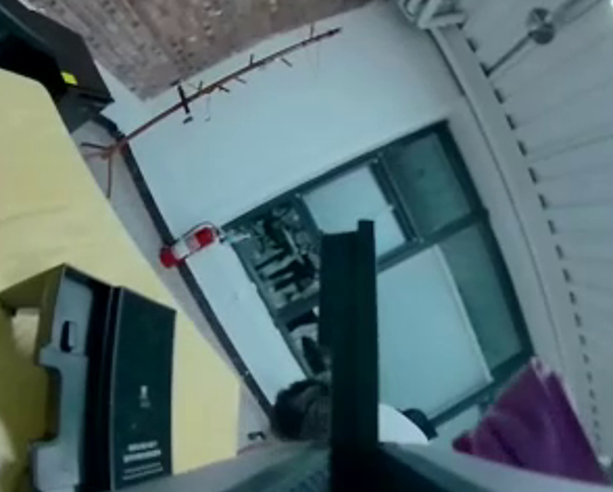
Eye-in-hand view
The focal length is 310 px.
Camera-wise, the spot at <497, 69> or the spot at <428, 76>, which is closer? the spot at <497, 69>
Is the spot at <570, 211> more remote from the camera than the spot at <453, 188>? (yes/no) no
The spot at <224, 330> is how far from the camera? around 2.46 m
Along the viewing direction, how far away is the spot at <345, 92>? around 2.33 m
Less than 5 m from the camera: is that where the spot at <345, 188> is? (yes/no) yes
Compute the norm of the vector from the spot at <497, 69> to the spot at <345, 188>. around 1.53 m
